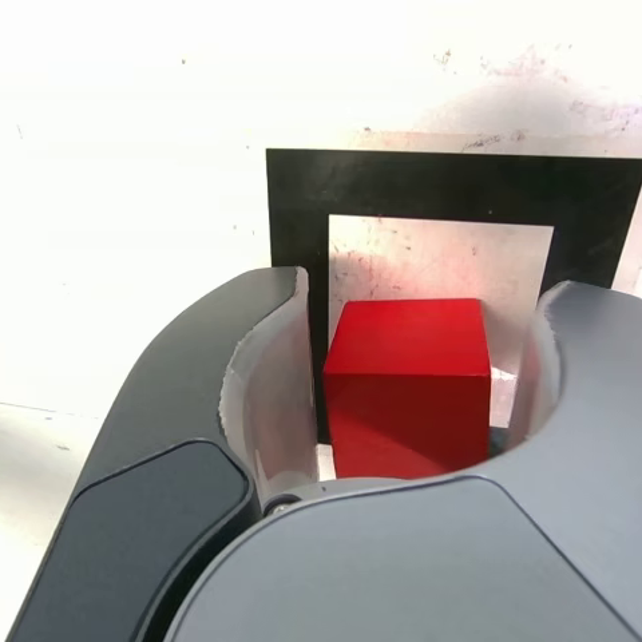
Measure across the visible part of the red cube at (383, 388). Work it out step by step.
True size ≈ 3.9 cm
Endpoints: (325, 390), (490, 386)
Size in pixels = sqrt((490 - 325)^2 + (390 - 386)^2) = 165 px
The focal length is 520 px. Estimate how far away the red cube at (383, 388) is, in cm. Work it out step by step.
Distance from the camera = focal length * true size / size in pixels = 520 * 3.9 / 165 = 12.3 cm
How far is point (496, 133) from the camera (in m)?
0.131
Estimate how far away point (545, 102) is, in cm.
12.6
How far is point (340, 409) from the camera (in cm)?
13.1
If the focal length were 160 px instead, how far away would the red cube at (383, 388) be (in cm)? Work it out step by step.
Distance from the camera = focal length * true size / size in pixels = 160 * 3.9 / 165 = 3.8 cm
